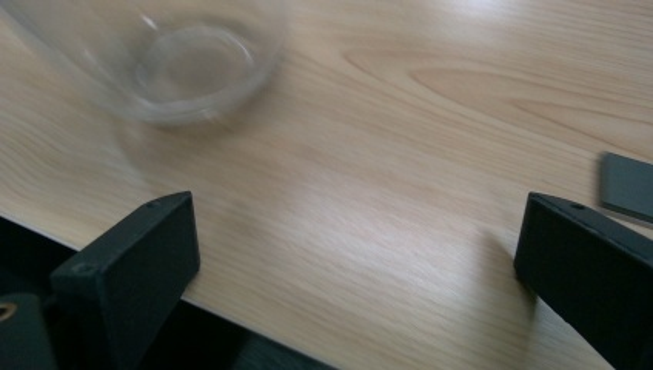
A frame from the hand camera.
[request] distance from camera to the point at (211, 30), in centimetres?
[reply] 14.7
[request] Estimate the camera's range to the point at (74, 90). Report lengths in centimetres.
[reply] 13.3
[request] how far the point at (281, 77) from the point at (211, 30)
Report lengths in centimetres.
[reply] 4.3
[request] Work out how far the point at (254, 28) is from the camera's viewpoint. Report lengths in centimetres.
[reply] 14.6
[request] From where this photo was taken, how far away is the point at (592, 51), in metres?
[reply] 0.141
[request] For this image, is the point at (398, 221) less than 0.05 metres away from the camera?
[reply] nope
